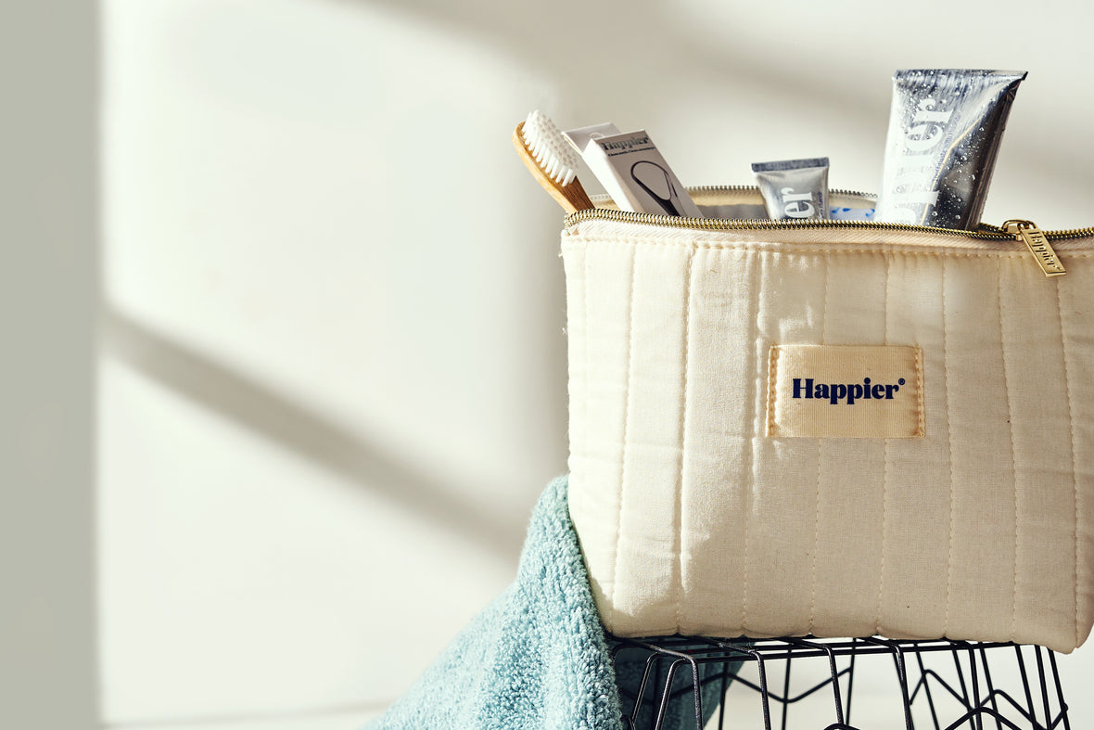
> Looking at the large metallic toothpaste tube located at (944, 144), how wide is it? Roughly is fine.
about 0.04 meters
